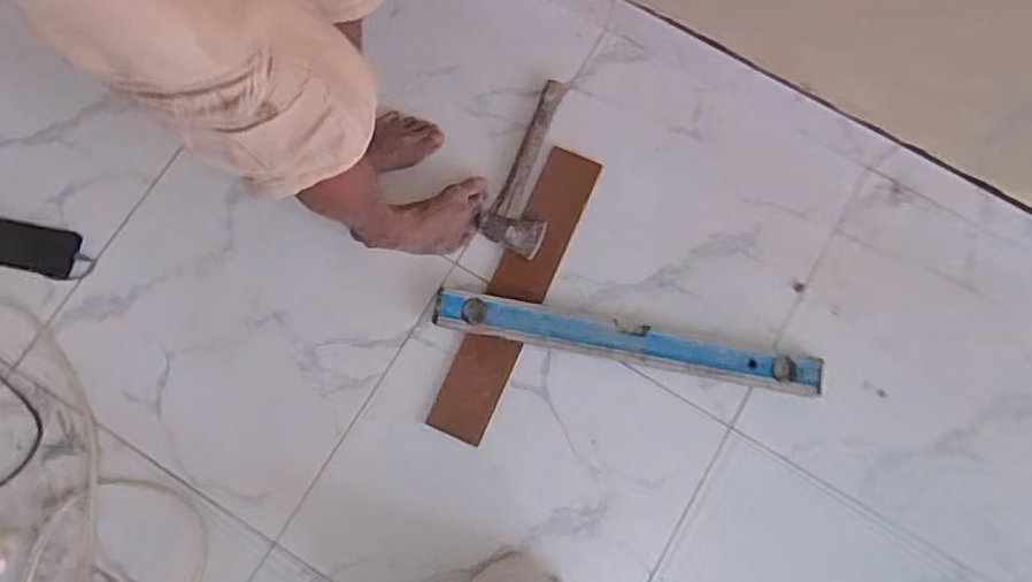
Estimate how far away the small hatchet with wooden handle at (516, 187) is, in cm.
108.7
